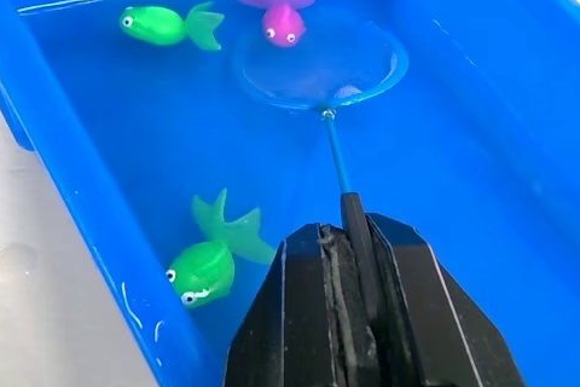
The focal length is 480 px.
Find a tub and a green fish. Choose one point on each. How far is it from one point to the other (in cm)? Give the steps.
Tub: at (538, 156), depth ≈ 20.7 cm
Green fish: at (199, 273), depth ≈ 14.5 cm
Difference across the image ≈ 13.9 cm
Depth difference = 20.7 - 14.5 = 6.2 cm
Straight-line distance = √(difference across the image² + depth difference²) = √(13.9² + 6.2²) = 15.2 cm
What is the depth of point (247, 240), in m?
0.157
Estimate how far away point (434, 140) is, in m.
0.205
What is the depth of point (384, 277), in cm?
7.1
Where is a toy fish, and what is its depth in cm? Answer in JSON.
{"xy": [283, 22], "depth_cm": 19.5}
